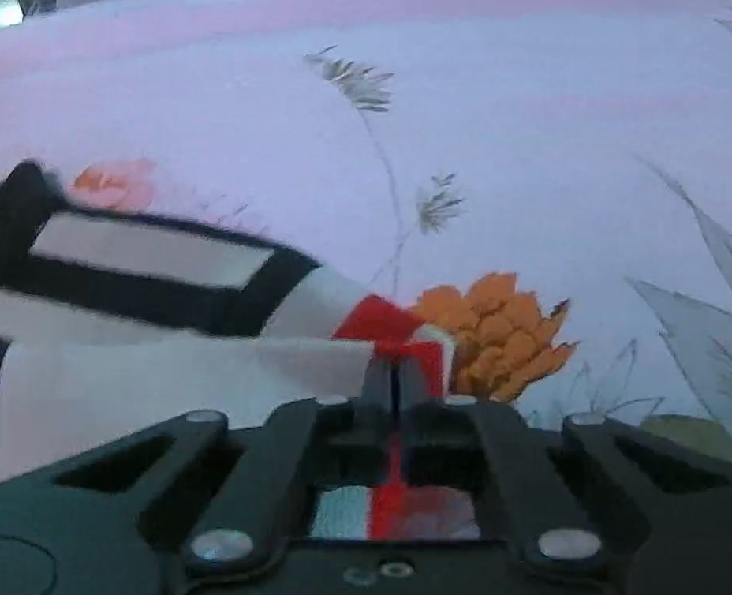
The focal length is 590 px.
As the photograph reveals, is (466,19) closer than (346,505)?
No

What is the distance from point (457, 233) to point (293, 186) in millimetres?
69

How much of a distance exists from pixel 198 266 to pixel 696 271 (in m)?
0.171

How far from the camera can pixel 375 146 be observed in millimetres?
230

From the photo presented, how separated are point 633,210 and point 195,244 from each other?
15.9cm

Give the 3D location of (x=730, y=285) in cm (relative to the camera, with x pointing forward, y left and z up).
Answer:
(16.6, -11.9, 0.2)

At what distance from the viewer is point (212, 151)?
245mm

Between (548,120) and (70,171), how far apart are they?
0.223m

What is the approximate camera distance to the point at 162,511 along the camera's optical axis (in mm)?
69

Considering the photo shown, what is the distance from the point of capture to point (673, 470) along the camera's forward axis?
74mm

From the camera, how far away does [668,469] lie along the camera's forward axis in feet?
0.245

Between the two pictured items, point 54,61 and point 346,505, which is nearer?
point 346,505

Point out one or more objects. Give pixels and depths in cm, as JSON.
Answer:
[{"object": "sheet", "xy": [570, 82], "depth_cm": 23.5}]

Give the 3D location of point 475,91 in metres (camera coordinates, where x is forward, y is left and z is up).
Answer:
(0.240, -0.047, 0.089)

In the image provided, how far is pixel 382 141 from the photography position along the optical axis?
231 mm

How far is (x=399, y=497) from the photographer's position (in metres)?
0.136

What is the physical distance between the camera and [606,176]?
202 millimetres
